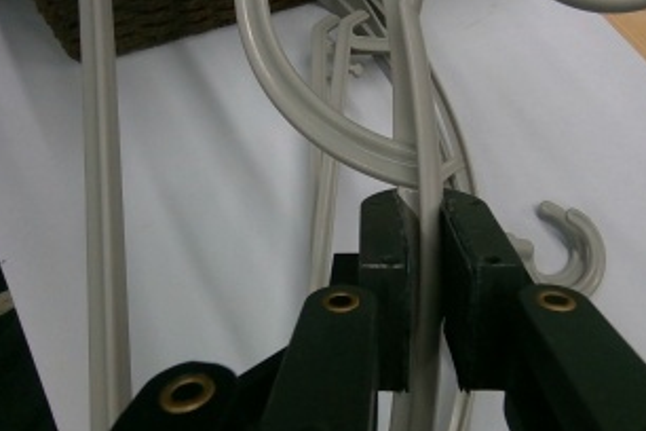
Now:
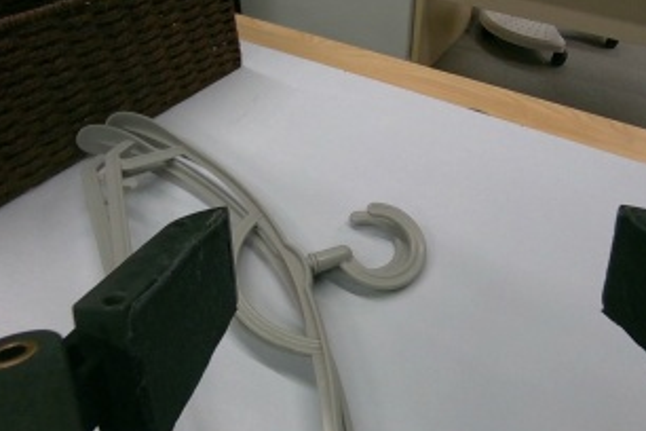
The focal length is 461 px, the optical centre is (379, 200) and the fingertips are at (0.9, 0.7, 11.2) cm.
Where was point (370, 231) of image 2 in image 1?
[553, 229]
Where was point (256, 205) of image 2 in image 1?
[462, 153]
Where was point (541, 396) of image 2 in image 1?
out of view
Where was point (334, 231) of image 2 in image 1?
[519, 210]
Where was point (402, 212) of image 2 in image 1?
[596, 230]
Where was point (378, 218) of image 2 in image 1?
[569, 223]
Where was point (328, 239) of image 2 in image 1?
[511, 217]
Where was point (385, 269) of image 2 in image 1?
[554, 278]
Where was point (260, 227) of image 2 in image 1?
[457, 178]
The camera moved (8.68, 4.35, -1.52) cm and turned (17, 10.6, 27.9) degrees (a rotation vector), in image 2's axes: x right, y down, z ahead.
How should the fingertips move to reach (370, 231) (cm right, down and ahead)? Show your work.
In image 1: (553, 229)
Lens distortion: small
Without the rotation = (553, 229) rotated by (-17, -10.6, -27.9) degrees = (494, 296)
Parallax in x = 494 - 370 = 124 px
Pixels from centre = 494 - 379 = 115 px
Depth = (focal length × move right - pixels from centre × move ahead) / parallax = (461 × 8.68 - 115 × (-1.52)) / 124 = (4001.48 - (-174.8)) / 124 = 4176.28 / 124 = 33.7 cm
Right of the camera = (x - centre x) × depth / focal length = (370 - 379) × 33.7 / 461 = -0.7 cm
Down from the camera = (y - centre y) × depth / focal length = (231 - 200) × 33.7 / 461 = 2.3 cm
From the fingertips = (right, down, depth) - fingertips = (-0.7, 2.3, 33.7) - (0.9, 0.7, 11.2) = (-1.6, 1.6, 22.5) cm
Between the fingers? no
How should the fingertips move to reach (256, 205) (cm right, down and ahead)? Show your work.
In image 1: (462, 153)
Lens distortion: small
Without the rotation = (462, 153) rotated by (-17, -10.6, -27.9) degrees = (380, 273)
Parallax in x = 380 - 256 = 124 px
Pixels from centre = 380 - 379 = 1 px
Depth = (focal length × move right - pixels from centre × move ahead) / parallax = (461 × 8.68 - 1 × (-1.52)) / 124 = (4001.48 - (-1.52)) / 124 = 4003 / 124 = 32.3 cm
Right of the camera = (x - centre x) × depth / focal length = (256 - 379) × 32.3 / 461 = -8.6 cm
Down from the camera = (y - centre y) × depth / focal length = (205 - 200) × 32.3 / 461 = 0.4 cm
From the fingertips = (right, down, depth) - fingertips = (-8.6, 0.4, 32.3) - (0.9, 0.7, 11.2) = (-9.5, -0.3, 21.1) cm
Between the fingers? no
